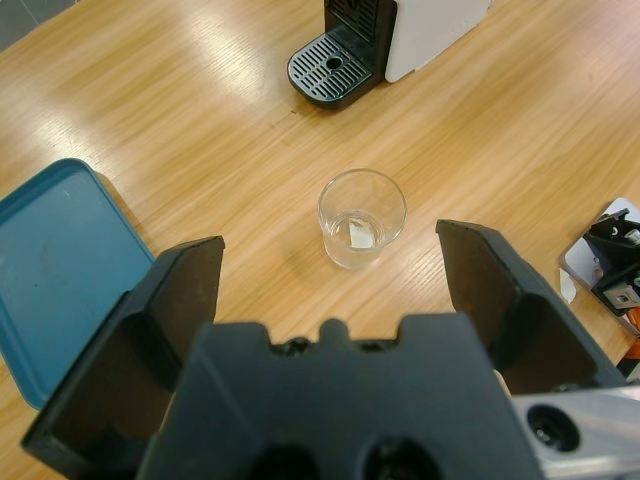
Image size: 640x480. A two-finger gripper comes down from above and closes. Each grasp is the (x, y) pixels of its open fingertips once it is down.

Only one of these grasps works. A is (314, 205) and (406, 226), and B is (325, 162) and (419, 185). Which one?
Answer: A

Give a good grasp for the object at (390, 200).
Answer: [[311, 207], [409, 232]]

